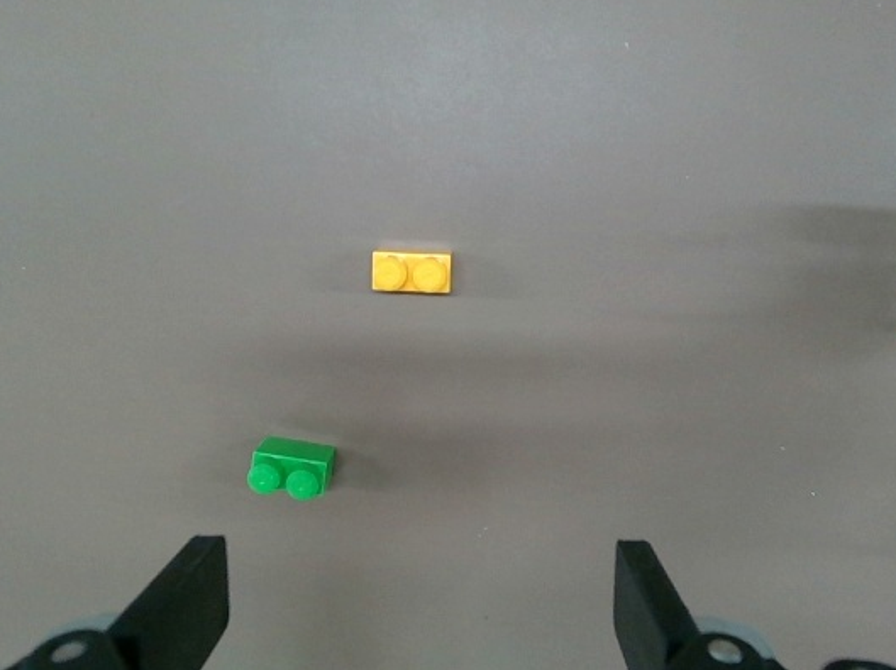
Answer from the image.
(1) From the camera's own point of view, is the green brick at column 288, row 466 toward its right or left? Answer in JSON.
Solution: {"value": "left"}
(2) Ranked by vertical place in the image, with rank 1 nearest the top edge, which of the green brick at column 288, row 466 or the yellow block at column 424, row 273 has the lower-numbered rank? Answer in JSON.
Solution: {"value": "the yellow block"}
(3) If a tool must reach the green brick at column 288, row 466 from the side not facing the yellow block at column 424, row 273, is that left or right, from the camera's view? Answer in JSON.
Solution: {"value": "left"}
